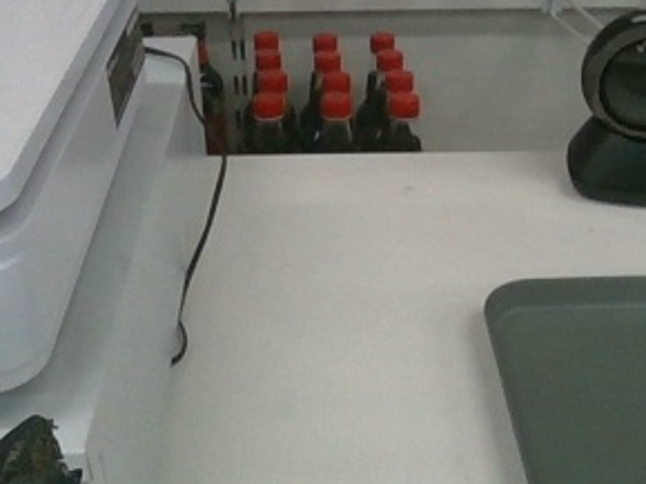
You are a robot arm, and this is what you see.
Is the separation between point 442,411 and the camera under 1000 mm? Yes or no? -> yes
What's the front-to-back distance from point 159,473 to point 359,262, relative to the camera (mm)? Digits only. -> 161
Estimate depth: point 99,270. (in mm) Digits only. -> 379
